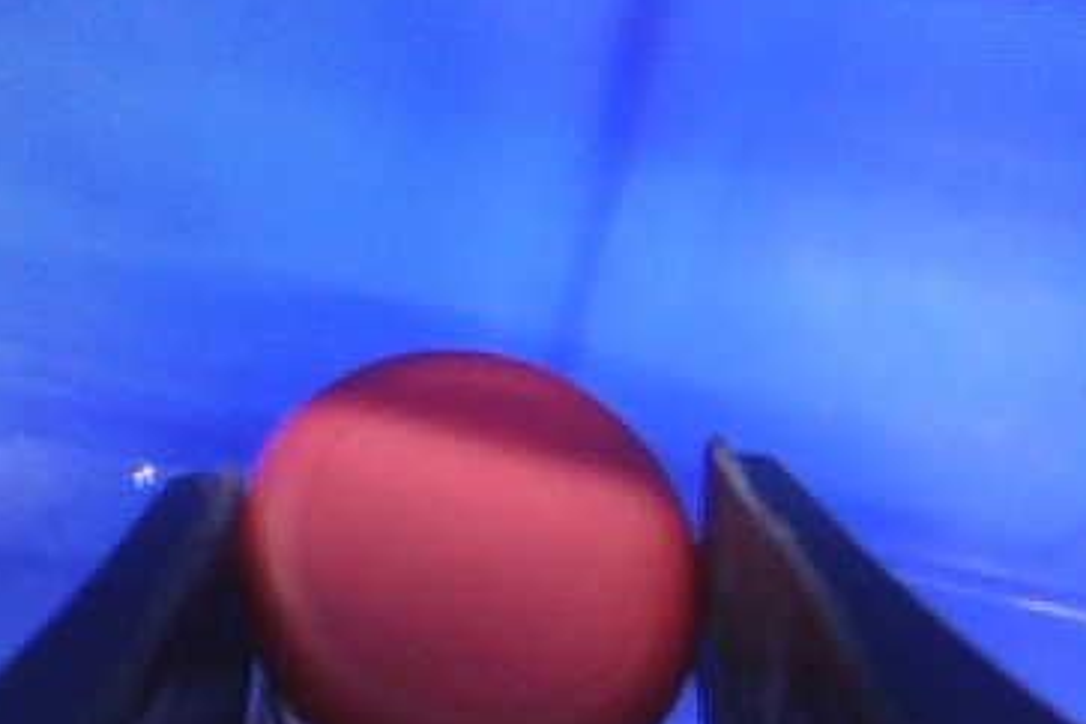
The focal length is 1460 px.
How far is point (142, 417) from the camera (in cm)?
19.1
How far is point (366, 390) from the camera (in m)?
0.117
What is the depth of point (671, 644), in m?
0.109
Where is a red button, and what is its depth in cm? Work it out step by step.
Pixel: (471, 560)
Opposite edges: (254, 618), (693, 538)
Span in the image = sqrt((693 - 254)^2 + (618 - 538)^2) = 446 px
Actual span ≈ 3.4 cm
Distance from the camera = focal length * actual span / span in the image = 1460 * 3.4 / 446 = 11.1 cm
